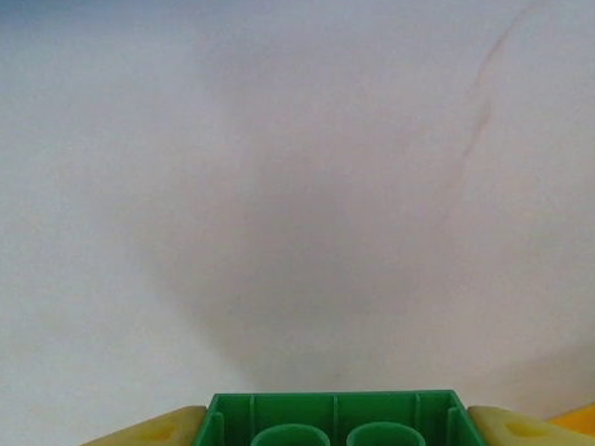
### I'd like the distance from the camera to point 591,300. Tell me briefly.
Point 591,300 is at a depth of 14 cm.

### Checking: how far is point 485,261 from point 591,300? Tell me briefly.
The estimated distance from point 591,300 to point 485,261 is 4 cm.

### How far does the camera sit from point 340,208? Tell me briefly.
Point 340,208 sits 14 cm from the camera.

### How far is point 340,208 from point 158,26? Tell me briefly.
The distance of point 340,208 from point 158,26 is about 7 cm.

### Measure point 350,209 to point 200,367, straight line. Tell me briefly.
The distance of point 350,209 from point 200,367 is about 6 cm.

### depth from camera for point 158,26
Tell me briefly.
The depth of point 158,26 is 13 cm.

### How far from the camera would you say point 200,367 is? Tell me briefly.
Point 200,367 lies at roughly 14 cm from the camera.

